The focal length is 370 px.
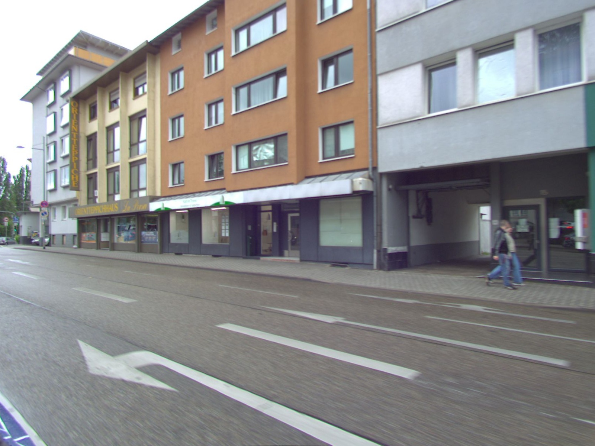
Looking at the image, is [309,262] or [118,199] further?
[118,199]

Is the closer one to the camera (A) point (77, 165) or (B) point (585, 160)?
(B) point (585, 160)

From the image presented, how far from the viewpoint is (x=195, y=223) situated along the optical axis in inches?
811

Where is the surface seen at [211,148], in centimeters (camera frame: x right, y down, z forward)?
(-458, -381, 1949)

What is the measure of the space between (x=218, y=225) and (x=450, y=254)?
40.8 ft

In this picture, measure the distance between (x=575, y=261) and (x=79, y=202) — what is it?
109ft

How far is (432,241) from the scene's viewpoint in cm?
1638

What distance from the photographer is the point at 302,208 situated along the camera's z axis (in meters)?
19.1

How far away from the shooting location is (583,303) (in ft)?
26.5

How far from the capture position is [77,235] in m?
32.2

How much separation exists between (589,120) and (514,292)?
4581mm

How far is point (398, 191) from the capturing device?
13.9 metres

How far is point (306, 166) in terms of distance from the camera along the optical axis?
50.4ft

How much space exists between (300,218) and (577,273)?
11301mm

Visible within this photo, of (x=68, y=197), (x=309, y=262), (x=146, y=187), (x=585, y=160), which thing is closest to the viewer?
(x=585, y=160)

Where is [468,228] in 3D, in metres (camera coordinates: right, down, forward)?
(9.34, 0.26, 20.58)

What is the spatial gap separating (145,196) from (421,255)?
16.3 metres

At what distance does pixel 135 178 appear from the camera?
26499mm

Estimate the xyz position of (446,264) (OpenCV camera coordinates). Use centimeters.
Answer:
(611, 167, 1546)

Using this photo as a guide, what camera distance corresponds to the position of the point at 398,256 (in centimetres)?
1378

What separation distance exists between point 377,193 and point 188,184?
38.6 ft

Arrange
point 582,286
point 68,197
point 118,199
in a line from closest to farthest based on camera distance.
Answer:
point 582,286 → point 118,199 → point 68,197
